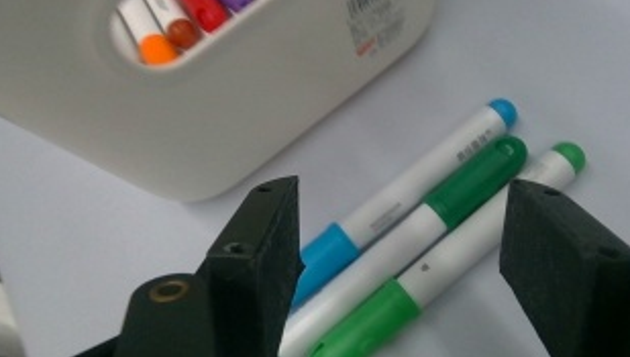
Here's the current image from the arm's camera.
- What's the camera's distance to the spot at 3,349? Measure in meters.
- ~0.310 metres
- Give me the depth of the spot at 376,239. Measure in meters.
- ~0.183 metres
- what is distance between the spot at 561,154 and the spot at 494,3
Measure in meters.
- ~0.096 metres
